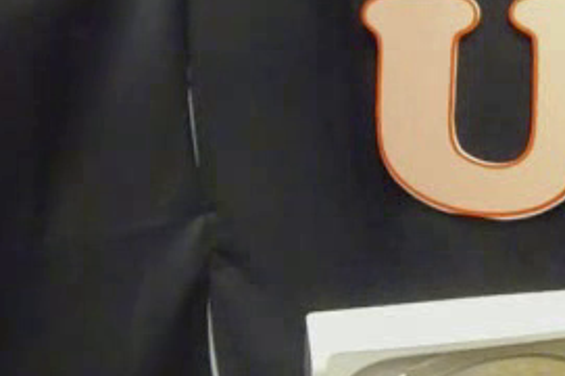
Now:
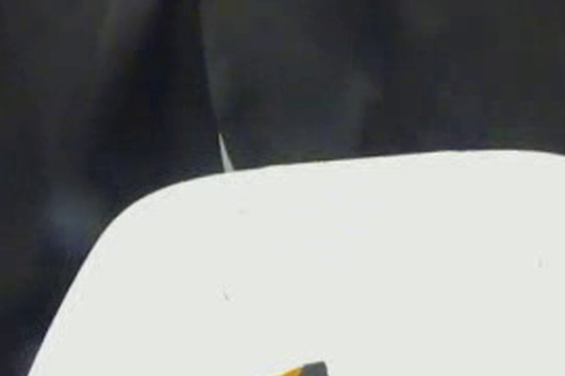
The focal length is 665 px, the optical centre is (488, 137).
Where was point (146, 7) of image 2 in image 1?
[163, 309]
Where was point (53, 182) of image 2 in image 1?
out of view
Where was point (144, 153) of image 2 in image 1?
out of view
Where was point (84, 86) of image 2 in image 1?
out of view
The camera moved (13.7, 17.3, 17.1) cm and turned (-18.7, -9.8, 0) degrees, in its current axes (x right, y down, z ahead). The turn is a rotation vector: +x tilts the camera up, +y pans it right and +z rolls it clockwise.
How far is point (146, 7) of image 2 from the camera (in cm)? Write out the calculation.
In image 1: (163, 309)
Lens distortion: too large to triangulate
Depth by eye: about 76.5 cm
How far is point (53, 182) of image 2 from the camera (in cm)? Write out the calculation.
In image 1: out of view, so can't triangulate
Depth by eye: about 67.4 cm
